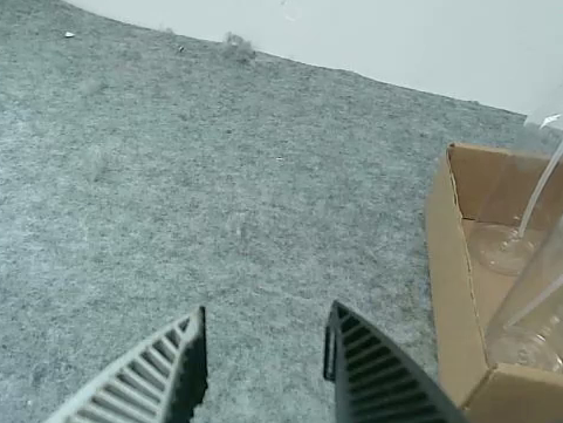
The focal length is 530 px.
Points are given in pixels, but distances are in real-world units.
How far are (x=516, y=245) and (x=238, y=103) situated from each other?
248mm

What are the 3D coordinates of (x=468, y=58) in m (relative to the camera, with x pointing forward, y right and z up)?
(0.524, 0.180, 0.147)

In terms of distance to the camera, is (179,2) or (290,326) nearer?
(290,326)

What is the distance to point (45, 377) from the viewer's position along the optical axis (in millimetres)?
254

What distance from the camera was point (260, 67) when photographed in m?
0.513

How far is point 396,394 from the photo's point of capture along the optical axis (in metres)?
0.096

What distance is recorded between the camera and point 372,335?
11.4cm

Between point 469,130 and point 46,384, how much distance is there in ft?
1.274

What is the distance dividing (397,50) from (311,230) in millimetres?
273

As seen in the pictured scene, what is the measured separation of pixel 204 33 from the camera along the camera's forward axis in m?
0.589

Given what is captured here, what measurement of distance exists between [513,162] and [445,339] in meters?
0.130

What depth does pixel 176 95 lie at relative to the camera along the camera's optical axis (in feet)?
1.515

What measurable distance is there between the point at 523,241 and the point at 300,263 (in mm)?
154

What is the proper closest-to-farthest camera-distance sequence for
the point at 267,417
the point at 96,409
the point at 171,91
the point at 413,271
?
the point at 96,409 < the point at 267,417 < the point at 413,271 < the point at 171,91

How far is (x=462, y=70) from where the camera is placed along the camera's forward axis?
0.532 meters

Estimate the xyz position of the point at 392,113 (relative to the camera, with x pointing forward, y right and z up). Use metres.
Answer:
(0.481, 0.099, 0.088)

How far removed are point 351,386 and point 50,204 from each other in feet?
0.977

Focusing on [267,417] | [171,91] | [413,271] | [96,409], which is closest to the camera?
[96,409]

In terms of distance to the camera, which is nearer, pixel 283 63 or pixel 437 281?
pixel 437 281

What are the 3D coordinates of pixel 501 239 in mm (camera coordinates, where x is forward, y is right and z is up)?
(366, 150, -19)

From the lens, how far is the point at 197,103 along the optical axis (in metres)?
0.455

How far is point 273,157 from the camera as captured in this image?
16.00 inches

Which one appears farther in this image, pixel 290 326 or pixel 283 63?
pixel 283 63
